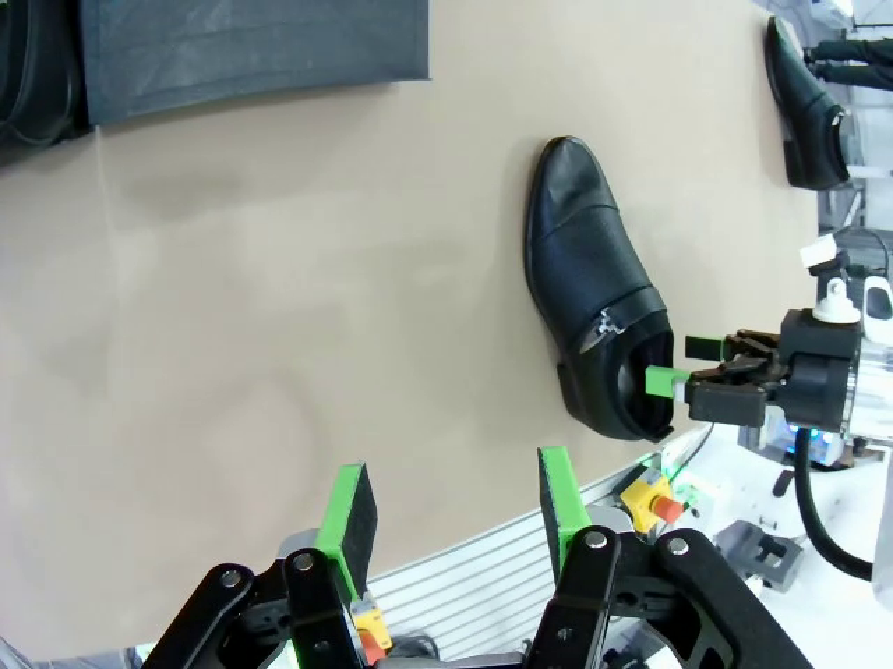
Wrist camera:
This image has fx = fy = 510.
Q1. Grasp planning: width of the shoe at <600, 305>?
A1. 0.100 meters

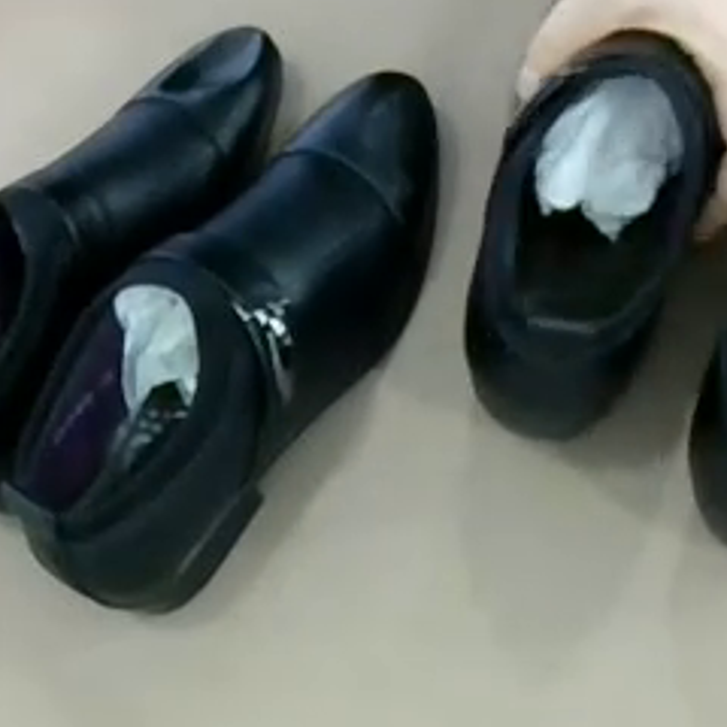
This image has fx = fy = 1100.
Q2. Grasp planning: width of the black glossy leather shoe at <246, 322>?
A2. 0.098 meters

